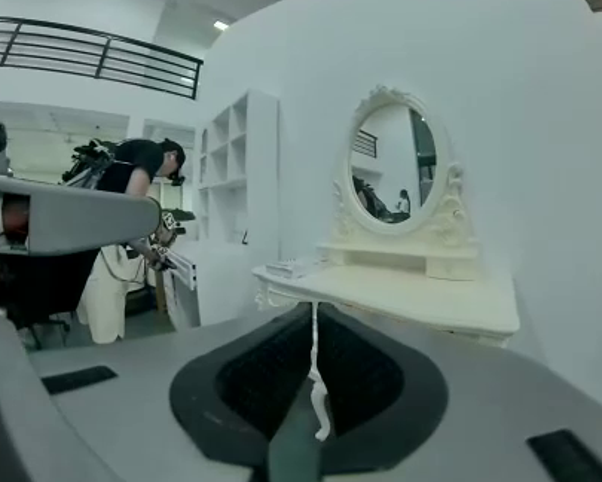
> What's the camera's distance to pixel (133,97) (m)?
approximately 2.336 m
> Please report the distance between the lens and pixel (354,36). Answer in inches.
approximately 36.5 in
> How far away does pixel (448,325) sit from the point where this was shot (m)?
approximately 0.446 m
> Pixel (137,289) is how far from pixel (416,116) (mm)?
approximately 2727 mm
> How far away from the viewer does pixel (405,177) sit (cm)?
approximately 90.5 cm
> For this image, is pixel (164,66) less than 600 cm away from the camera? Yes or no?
yes
